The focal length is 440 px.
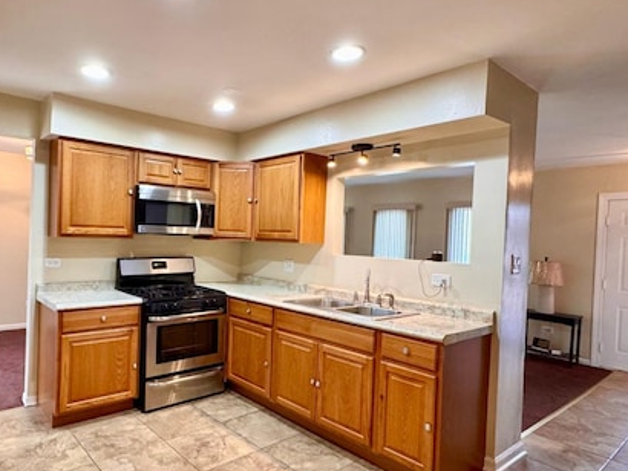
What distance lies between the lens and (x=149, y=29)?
7.52ft

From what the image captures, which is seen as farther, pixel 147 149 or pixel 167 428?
pixel 147 149

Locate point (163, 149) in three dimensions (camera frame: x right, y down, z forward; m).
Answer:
(-1.36, -0.76, 3.86)

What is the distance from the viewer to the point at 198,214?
398cm

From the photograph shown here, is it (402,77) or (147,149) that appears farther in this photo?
(147,149)

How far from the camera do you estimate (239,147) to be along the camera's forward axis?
176 inches

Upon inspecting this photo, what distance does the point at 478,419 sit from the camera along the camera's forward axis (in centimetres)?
290

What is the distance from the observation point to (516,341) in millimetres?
3164

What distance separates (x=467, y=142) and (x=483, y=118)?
1.47ft

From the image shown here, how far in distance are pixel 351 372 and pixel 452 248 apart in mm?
1190

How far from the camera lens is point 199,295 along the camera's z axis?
12.2 ft

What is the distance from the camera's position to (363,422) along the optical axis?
2.85 meters

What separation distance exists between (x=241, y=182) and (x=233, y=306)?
4.02 ft

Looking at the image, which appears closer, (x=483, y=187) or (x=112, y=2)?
(x=112, y=2)

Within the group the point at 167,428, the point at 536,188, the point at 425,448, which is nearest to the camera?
the point at 425,448

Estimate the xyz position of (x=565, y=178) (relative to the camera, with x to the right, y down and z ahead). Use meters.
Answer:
(3.03, -0.67, 6.11)

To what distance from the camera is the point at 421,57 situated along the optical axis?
2694mm

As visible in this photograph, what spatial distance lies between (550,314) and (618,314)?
2.11ft

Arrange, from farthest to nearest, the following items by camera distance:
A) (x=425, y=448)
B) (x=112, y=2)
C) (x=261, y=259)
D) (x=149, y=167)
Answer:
(x=261, y=259) > (x=149, y=167) > (x=425, y=448) > (x=112, y=2)

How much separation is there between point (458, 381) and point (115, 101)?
317cm

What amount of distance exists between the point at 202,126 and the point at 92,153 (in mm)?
1138

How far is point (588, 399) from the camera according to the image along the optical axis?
4.53m

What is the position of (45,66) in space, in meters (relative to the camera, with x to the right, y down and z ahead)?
(-1.72, -1.08, 2.70)
